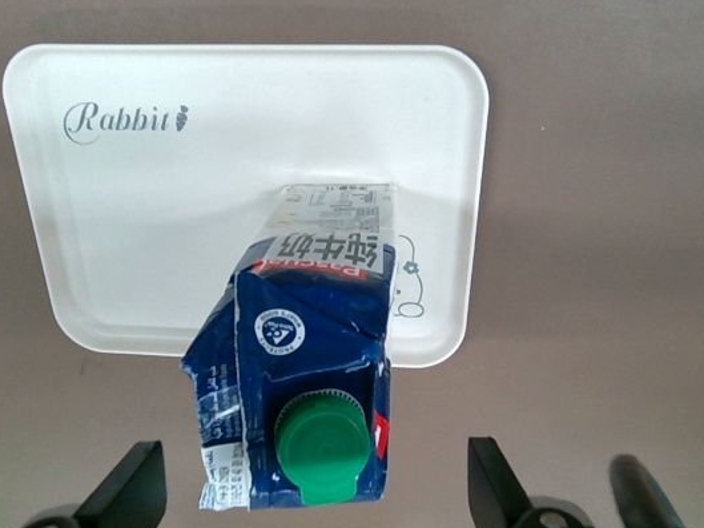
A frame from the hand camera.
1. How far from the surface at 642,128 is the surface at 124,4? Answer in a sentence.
They're about 12.9 in apart.
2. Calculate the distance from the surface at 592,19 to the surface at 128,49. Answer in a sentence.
That's roughly 11.0 in.
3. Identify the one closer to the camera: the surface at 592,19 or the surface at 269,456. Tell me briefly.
Should be the surface at 269,456.
